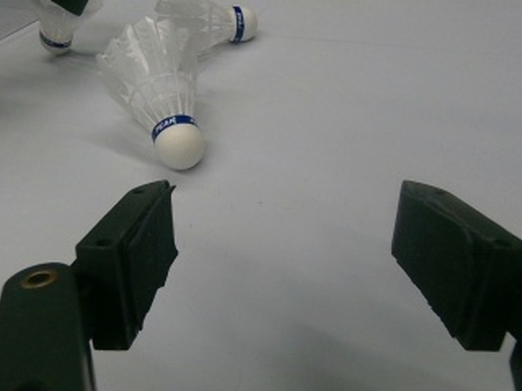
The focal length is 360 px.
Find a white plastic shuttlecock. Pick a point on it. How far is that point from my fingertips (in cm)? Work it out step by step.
Where the fingertips would meet: pixel (283, 216), depth ~ 11.2 cm
White plastic shuttlecock: pixel (147, 62), depth ~ 18.8 cm
Forward = object depth - fingertip depth = 18.8 - 11.2 = 7.6 cm
Right of the fingertips ~ -6.6 cm
Down from the fingertips ~ -7.7 cm
Distance = sqrt(forward**2 + right**2 + down**2) = sqrt(7.6**2 + (-6.6)**2 + (-7.7)**2) = 12.7 cm
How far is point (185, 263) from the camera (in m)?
0.153
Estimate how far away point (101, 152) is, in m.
0.214
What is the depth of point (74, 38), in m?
0.343
